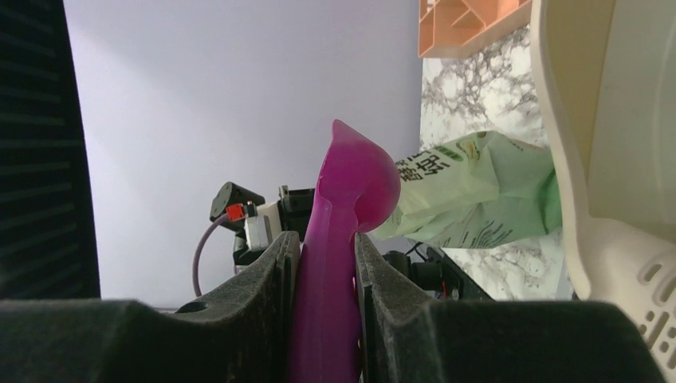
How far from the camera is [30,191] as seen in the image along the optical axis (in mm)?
2459

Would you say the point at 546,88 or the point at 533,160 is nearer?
the point at 546,88

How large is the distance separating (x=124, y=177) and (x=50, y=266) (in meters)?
2.15

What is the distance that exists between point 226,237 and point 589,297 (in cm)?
91.2

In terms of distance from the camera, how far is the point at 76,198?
9.323ft

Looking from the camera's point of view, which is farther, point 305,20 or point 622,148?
point 305,20

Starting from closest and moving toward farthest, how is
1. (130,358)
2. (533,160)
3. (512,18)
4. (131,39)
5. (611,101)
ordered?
(130,358) → (611,101) → (533,160) → (512,18) → (131,39)

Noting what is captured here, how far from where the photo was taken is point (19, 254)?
2.23 meters

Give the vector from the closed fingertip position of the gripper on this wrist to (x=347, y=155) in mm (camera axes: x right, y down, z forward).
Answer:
(10, -40, 40)

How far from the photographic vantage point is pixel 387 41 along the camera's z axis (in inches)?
36.97

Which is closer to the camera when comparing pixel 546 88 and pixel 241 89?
pixel 546 88

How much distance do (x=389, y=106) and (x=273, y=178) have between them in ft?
1.26

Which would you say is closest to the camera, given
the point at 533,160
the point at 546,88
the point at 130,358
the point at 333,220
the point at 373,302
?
the point at 130,358

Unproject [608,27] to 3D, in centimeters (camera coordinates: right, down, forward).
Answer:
(17.8, -11.0, 22.7)

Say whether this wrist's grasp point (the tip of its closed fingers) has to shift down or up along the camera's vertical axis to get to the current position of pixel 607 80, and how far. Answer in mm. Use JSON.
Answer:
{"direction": "up", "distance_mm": 97}

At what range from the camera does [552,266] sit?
40.8 cm

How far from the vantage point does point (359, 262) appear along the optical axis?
0.349 ft

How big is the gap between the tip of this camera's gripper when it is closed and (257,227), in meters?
0.29

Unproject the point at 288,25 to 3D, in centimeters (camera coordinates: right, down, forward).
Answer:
(-13.8, -44.9, 91.9)

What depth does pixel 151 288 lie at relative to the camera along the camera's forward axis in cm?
101.8

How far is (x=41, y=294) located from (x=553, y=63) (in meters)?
3.11

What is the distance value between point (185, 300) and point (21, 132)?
2742 millimetres

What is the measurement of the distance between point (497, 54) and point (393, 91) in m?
0.45

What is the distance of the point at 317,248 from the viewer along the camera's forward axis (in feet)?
0.43

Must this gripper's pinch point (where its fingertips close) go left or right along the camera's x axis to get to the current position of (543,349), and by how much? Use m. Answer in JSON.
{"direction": "right", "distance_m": 0.024}

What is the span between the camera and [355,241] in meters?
0.13

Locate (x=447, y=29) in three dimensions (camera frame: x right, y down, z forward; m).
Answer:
(0.173, -0.262, 0.552)
